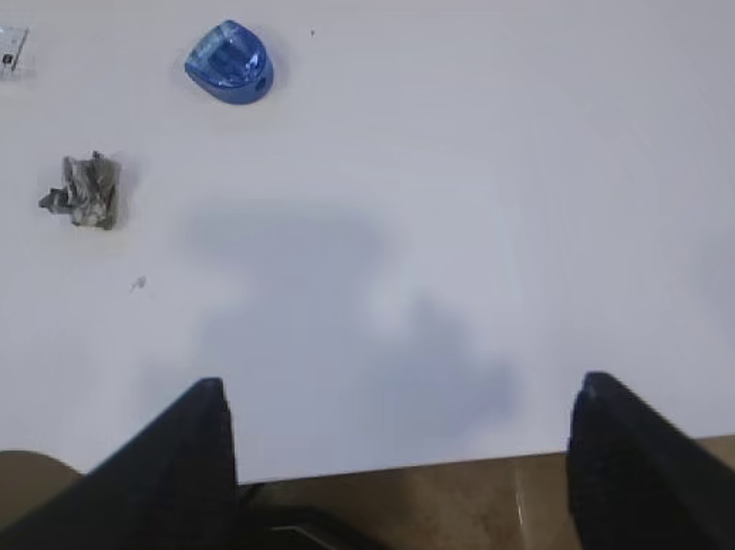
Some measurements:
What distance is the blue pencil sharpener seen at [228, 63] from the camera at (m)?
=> 0.352 meters.
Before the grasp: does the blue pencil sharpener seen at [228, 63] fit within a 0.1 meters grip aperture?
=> Yes.
